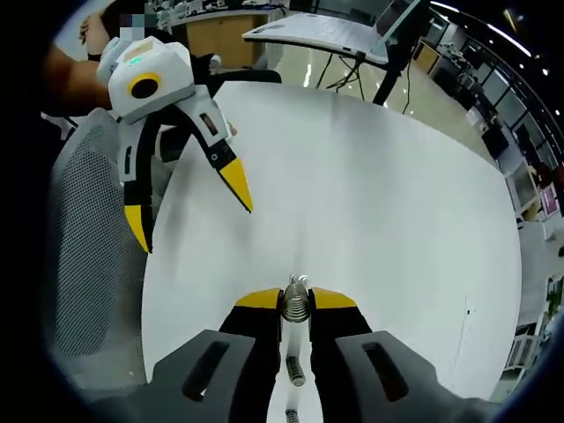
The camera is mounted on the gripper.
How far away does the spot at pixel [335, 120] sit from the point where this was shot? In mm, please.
Depth: 330 mm.
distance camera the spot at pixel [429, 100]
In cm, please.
That's 191.5 cm.
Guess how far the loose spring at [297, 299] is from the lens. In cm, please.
Close to 10.9 cm.
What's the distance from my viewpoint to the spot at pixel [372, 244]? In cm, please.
That's 24.1 cm.
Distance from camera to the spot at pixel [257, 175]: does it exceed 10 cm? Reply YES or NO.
YES.
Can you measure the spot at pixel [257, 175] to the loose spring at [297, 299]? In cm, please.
Roughly 19.4 cm.
